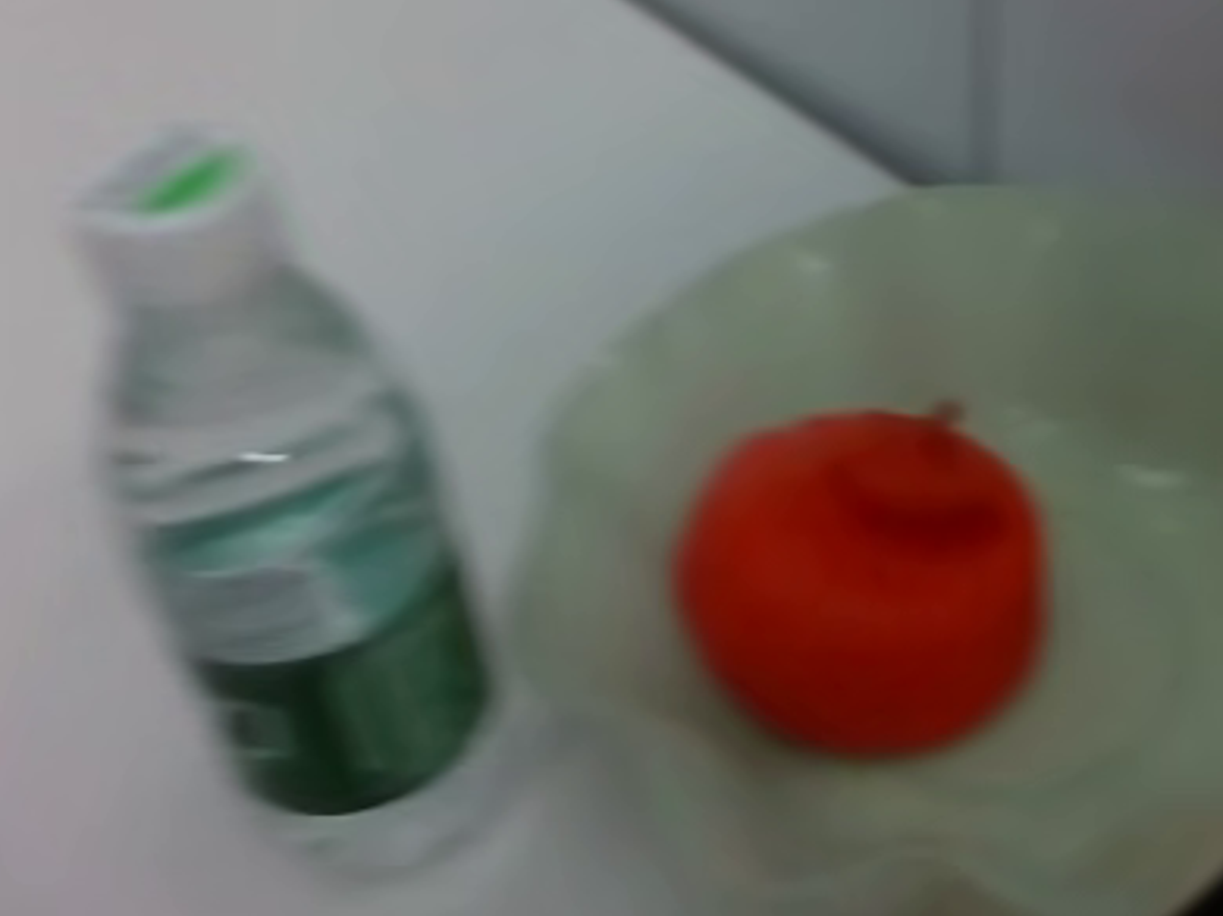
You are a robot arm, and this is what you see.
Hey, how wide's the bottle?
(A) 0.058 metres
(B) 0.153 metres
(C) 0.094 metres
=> A
